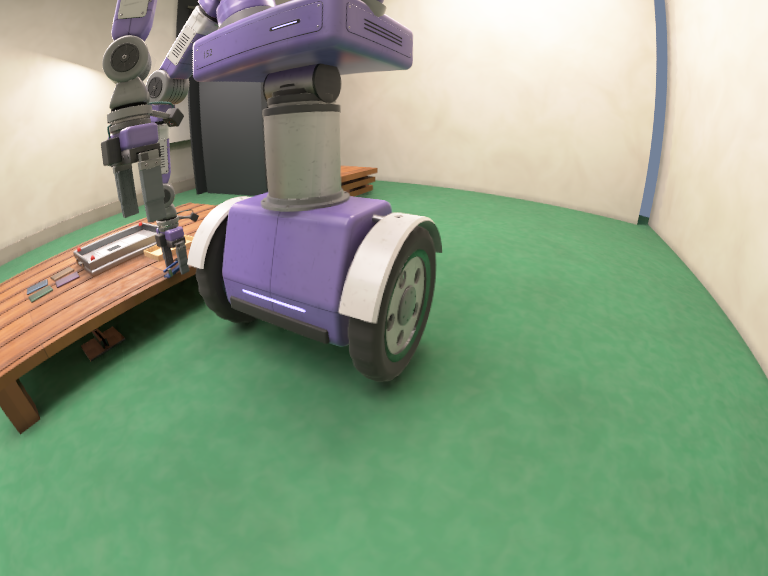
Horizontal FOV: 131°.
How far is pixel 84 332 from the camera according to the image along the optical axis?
0.61 metres

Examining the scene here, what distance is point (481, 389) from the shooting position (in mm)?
711

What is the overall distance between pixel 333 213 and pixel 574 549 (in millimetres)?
721

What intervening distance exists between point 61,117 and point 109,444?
9.818ft

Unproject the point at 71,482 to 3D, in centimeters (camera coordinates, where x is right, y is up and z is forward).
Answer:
(-62.7, -39.0, 38.2)

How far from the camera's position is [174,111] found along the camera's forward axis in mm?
400

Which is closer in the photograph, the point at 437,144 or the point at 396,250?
the point at 396,250

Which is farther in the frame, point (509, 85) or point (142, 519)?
point (509, 85)

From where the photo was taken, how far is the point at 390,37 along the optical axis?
19.59 inches

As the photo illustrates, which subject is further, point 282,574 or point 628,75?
point 628,75

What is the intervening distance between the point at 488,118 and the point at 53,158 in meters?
3.71

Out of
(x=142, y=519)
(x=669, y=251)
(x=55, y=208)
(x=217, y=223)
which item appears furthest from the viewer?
(x=55, y=208)

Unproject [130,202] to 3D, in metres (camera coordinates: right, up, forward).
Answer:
(-0.400, 0.135, 0.415)

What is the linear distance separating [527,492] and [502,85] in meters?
2.74

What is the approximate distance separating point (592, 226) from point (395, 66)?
198.8 centimetres

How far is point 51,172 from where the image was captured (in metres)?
1.71

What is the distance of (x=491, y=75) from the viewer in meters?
2.24

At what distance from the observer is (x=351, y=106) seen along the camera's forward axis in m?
2.89

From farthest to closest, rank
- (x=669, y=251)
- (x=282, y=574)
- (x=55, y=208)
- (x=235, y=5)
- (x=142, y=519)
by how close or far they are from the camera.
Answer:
(x=55, y=208) > (x=669, y=251) > (x=235, y=5) > (x=142, y=519) > (x=282, y=574)

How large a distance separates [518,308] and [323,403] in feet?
2.25

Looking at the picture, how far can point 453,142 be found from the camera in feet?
8.65

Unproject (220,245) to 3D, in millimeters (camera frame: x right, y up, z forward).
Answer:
(-401, 104, 755)

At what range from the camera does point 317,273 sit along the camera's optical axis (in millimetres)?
616
